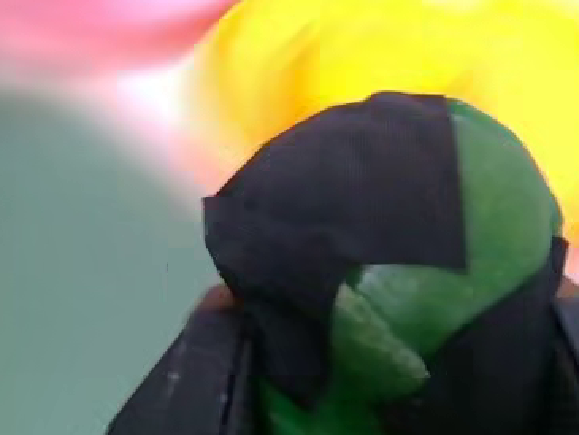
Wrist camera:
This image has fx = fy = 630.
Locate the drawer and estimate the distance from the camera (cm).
The camera can't see the drawer from here.
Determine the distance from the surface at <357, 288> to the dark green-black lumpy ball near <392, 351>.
approximately 0.7 cm
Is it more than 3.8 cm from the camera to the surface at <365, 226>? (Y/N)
Y
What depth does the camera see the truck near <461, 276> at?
I don't see the truck anywhere in the frame.
